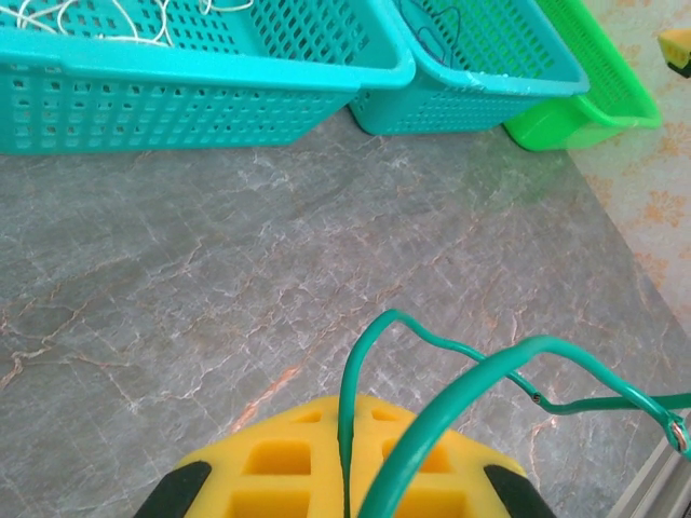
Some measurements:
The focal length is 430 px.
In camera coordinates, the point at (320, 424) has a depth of 0.08 m.
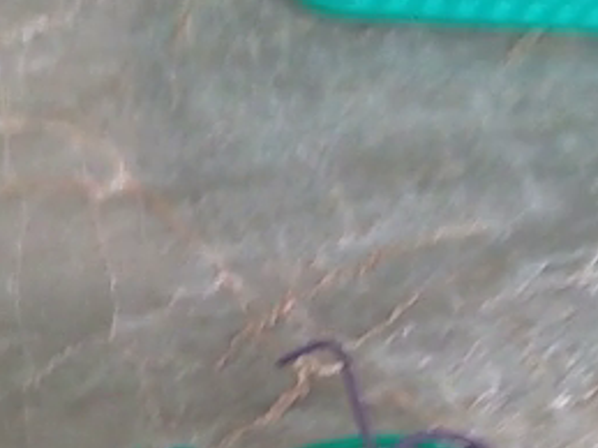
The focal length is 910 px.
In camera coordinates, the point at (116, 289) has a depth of 0.22 m.
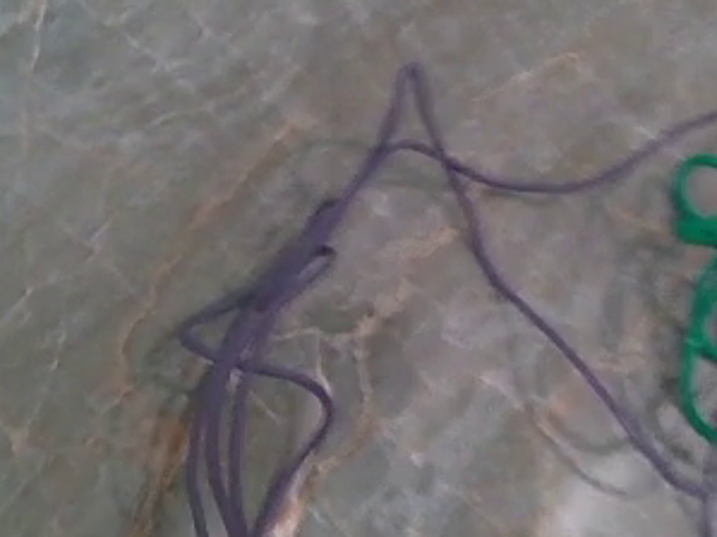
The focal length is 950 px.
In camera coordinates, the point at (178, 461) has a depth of 0.17 m.
